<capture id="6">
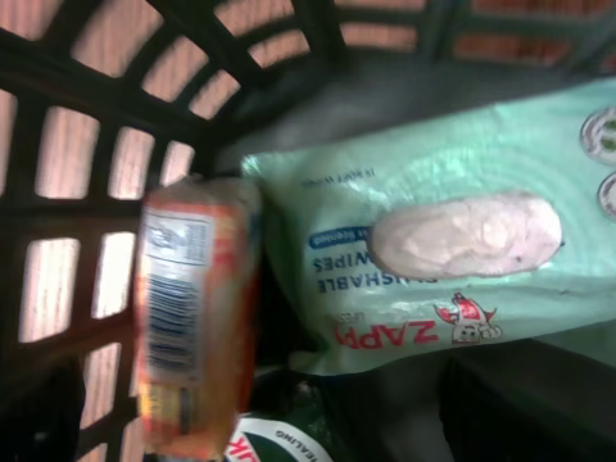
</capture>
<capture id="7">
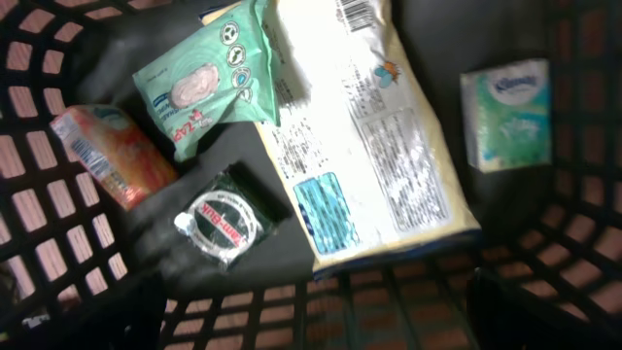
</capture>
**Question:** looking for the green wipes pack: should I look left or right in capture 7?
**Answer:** Left.

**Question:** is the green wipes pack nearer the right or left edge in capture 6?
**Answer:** Right.

